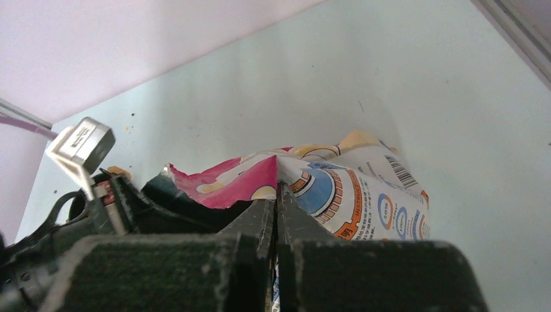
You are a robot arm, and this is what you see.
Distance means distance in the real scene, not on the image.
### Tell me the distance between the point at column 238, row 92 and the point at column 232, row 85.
0.029 m

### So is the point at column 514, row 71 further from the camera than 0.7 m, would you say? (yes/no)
no

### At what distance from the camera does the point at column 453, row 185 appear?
0.383 m

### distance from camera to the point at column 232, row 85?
0.634 m

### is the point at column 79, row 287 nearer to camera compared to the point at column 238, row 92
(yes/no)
yes

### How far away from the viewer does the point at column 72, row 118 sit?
0.829 m

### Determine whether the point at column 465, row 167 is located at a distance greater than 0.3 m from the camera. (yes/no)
yes

